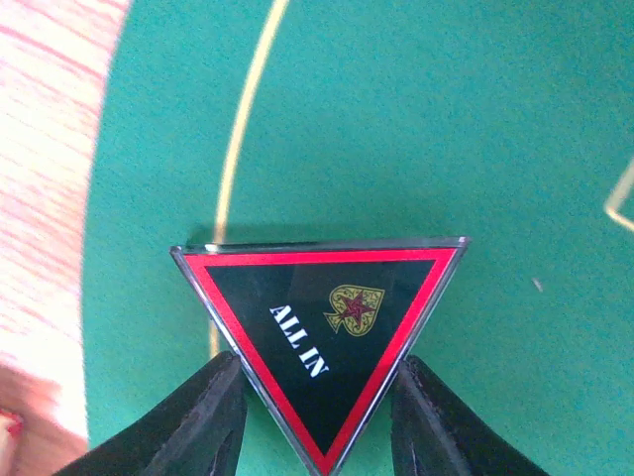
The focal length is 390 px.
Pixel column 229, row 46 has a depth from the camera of 9.5 cm.
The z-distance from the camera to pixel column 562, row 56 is 9.1 cm.
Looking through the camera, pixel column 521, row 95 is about 9.2 cm away.
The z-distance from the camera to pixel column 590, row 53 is 9.0 cm.
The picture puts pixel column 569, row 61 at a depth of 9.1 cm.
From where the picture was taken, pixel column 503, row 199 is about 9.3 cm away.
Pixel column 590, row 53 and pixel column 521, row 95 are 1.8 cm apart.
